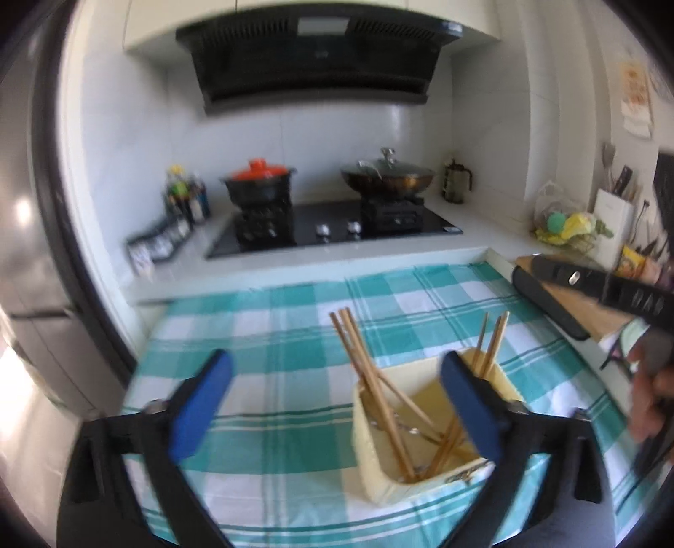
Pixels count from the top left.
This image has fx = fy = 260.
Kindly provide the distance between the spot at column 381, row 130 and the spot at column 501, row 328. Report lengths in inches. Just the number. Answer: 39.6
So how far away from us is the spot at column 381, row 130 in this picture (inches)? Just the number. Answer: 38.3
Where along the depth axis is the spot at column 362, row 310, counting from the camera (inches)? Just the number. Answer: 20.8
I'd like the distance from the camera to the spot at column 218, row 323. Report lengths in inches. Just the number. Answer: 19.9
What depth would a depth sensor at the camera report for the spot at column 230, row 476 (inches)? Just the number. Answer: 9.5
